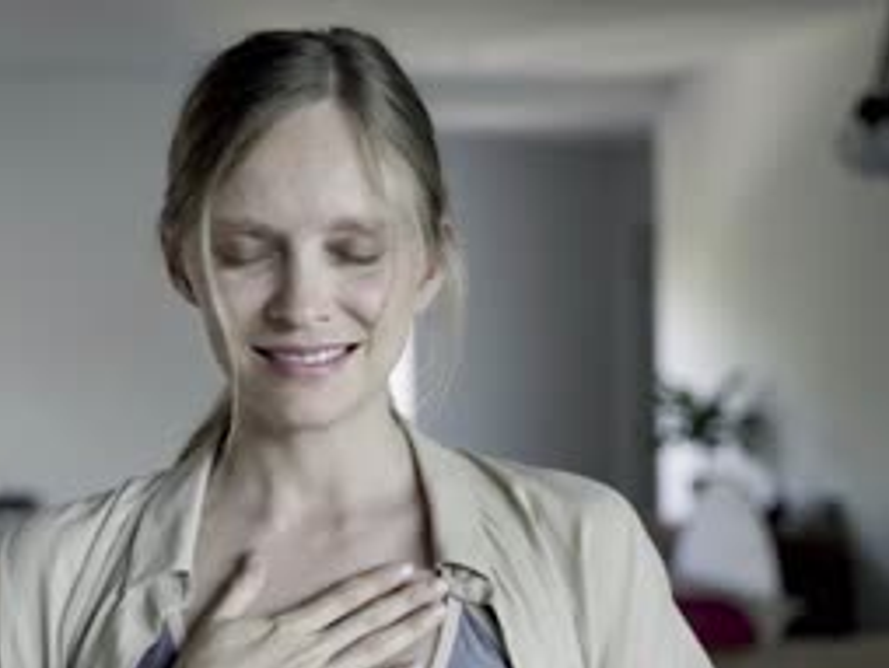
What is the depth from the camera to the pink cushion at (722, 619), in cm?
430.1
